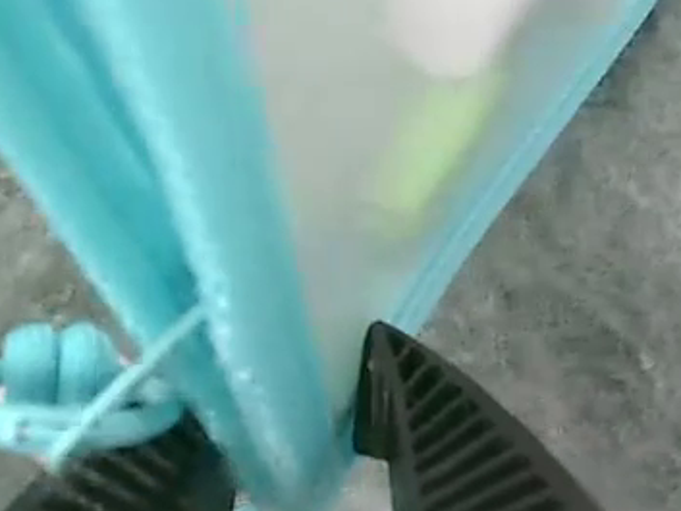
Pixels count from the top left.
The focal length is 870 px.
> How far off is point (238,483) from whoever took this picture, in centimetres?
Point (238,483) sits about 11.3 centimetres away.
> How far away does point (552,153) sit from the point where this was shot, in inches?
Approximately 8.8 inches.
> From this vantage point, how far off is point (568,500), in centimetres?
9.3 centimetres or so.
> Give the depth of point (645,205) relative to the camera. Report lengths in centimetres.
22.4 centimetres or so.
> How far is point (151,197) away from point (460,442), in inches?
They're about 1.8 inches apart.
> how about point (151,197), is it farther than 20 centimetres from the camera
No.
